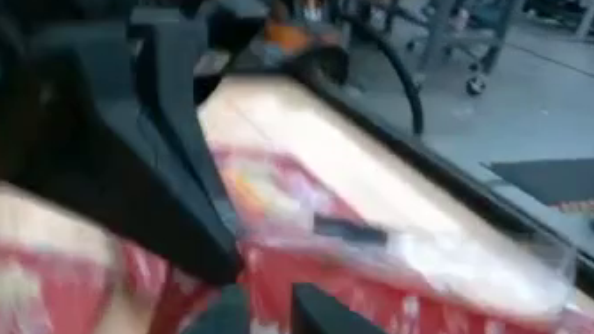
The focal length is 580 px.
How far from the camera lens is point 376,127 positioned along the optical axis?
2.081 feet

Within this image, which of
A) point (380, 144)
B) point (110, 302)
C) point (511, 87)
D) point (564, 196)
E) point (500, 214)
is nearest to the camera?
point (110, 302)

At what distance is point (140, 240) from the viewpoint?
16.5cm

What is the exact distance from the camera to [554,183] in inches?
113.68

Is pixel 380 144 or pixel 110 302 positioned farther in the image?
pixel 380 144

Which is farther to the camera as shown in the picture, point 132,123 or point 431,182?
point 431,182

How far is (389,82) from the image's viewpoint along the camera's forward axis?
373.0cm

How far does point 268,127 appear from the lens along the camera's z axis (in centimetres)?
59.8

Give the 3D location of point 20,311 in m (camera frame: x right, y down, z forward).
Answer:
(-0.139, 0.073, 0.267)

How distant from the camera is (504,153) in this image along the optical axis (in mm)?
3135

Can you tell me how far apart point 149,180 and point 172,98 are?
3.3 centimetres

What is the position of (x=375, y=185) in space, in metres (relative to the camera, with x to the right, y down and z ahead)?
(0.066, 0.018, 0.524)

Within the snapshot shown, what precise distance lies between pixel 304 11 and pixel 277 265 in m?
3.22

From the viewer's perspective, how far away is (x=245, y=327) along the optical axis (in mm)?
83

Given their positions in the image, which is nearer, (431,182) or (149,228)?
(149,228)

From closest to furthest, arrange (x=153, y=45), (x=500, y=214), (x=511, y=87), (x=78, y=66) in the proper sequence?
(x=78, y=66) → (x=153, y=45) → (x=500, y=214) → (x=511, y=87)

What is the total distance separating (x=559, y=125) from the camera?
147.41 inches

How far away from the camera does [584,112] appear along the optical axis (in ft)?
13.38

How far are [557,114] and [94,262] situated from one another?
13.187 ft

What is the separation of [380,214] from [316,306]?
1.276 ft

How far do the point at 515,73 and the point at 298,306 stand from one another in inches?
194.43

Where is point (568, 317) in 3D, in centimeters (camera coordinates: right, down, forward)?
(16.3, 9.3, 37.1)

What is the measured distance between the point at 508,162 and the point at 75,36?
3.09 m
